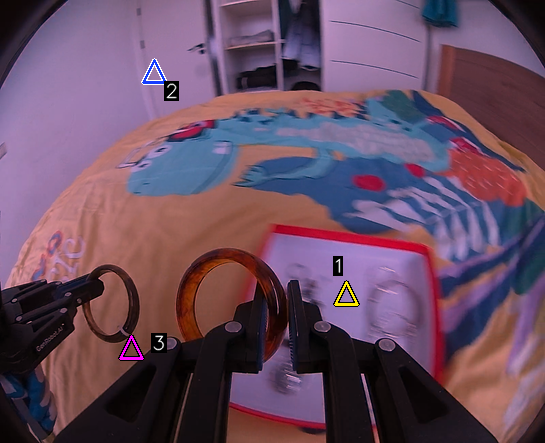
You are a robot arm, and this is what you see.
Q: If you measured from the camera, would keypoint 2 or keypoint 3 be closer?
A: keypoint 3
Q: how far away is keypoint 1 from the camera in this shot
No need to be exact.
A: 23 centimetres
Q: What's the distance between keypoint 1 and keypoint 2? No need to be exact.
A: 247 centimetres
